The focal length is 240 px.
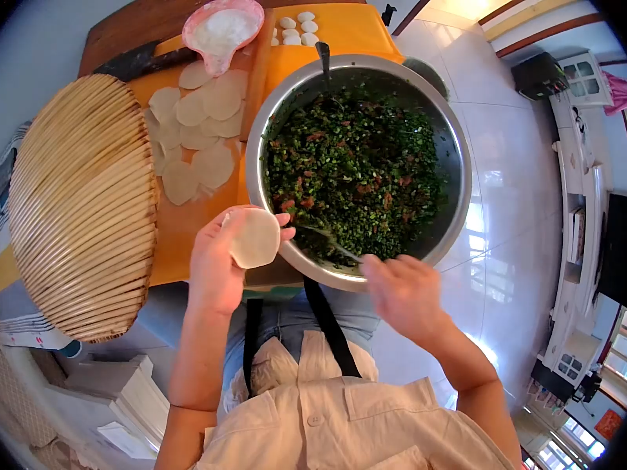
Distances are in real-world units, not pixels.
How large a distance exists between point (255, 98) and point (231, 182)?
0.488ft

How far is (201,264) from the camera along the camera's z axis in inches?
8.11

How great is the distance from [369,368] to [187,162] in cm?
47.8

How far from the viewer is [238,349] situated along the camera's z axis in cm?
40.3

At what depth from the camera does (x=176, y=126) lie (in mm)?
343

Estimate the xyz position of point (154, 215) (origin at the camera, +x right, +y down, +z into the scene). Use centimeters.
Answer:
(-19.7, -2.5, 25.0)

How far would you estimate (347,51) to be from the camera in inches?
13.84

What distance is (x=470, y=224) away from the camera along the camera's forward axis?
17.125 ft

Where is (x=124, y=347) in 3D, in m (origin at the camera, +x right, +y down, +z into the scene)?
(-0.836, 0.506, 0.732)

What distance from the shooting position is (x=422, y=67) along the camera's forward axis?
2.106ft

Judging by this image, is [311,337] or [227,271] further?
[311,337]

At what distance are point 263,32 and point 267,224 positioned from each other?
357 mm

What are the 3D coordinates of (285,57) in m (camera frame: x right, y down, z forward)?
(-0.046, -0.311, 0.335)

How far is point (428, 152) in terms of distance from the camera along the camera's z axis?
1.188 ft

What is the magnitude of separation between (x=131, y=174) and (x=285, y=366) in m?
0.344

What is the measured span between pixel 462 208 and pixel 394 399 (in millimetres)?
294

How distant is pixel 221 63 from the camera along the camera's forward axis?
291mm

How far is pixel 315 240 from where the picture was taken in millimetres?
336

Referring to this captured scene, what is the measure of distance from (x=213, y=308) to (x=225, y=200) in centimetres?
21.4
